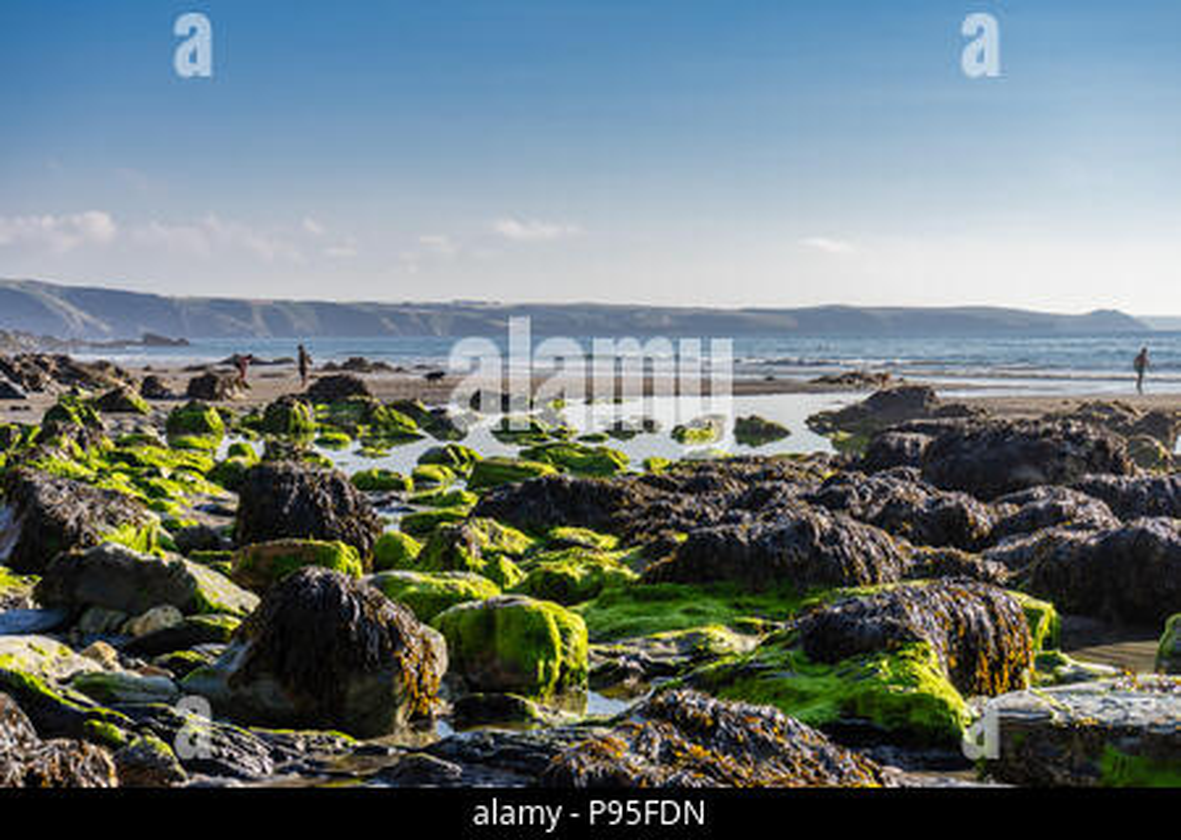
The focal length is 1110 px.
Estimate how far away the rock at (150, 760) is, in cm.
481.6
